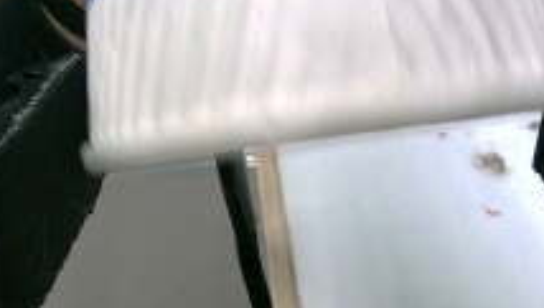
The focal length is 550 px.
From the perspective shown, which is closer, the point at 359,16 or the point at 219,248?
the point at 359,16

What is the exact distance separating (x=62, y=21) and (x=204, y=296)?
104.4 centimetres

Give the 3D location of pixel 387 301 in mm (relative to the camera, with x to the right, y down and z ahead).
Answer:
(74, 93, 359)

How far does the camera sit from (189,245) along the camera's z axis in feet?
4.46

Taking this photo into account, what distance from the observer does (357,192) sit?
17.42 inches

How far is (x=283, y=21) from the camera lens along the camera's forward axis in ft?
0.20

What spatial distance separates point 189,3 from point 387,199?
381 millimetres

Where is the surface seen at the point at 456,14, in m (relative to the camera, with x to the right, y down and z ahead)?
(0.022, -0.017, 0.064)

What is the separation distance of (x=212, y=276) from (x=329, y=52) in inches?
49.37

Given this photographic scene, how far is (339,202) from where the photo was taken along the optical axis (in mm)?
437

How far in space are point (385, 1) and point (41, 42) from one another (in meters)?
0.25

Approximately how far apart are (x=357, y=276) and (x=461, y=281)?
0.07 m

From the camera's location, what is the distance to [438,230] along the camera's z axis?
398mm

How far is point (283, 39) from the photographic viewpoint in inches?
2.43

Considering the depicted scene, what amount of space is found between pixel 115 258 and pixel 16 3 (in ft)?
3.83

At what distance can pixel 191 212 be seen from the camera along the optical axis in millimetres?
1453

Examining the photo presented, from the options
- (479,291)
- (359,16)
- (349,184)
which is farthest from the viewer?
(349,184)

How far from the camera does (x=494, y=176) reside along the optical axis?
0.43 m

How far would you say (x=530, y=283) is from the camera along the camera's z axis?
1.151 ft

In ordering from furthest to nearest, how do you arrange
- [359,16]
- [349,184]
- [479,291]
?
[349,184] → [479,291] → [359,16]

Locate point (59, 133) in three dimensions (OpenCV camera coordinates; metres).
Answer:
(-0.031, -0.003, 0.082)

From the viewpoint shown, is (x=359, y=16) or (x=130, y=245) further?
(x=130, y=245)

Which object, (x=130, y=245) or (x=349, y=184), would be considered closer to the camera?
(x=349, y=184)
